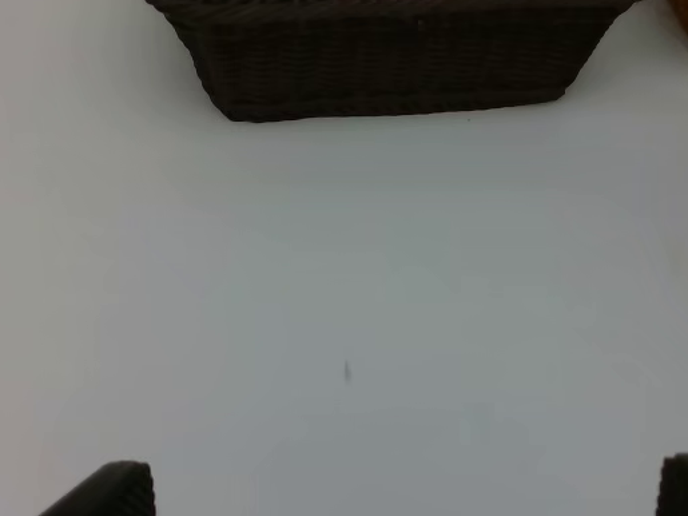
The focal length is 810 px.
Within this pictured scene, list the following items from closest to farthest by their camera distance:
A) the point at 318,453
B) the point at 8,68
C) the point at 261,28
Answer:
1. the point at 318,453
2. the point at 261,28
3. the point at 8,68

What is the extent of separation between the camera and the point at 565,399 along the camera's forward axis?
0.409 m

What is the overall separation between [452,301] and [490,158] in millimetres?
124

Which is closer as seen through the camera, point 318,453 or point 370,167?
point 318,453

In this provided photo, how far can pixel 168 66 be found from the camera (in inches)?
23.06

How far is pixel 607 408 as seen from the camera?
15.98 inches

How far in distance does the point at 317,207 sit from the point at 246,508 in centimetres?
19.4

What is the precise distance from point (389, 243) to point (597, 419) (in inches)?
6.06

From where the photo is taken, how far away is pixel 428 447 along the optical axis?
0.390 m

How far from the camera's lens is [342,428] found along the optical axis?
39.7cm

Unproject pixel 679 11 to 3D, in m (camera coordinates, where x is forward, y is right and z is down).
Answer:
(0.630, 0.259, -0.190)

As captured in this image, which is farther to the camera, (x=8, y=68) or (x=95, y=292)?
(x=8, y=68)

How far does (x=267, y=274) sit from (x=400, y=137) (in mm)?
145

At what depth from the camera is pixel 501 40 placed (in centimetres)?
50.1

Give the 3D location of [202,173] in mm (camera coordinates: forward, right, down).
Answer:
(514, -88, -53)

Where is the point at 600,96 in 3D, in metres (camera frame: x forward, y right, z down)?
(0.573, 0.181, -0.113)

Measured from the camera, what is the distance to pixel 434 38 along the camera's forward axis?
493mm

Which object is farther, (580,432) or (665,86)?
(665,86)

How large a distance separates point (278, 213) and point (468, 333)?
5.46 inches

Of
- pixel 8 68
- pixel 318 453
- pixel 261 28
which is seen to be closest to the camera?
pixel 318 453

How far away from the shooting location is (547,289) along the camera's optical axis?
17.97 inches

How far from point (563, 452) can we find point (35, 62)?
44.1cm

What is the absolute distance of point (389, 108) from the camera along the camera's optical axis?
54.7 cm
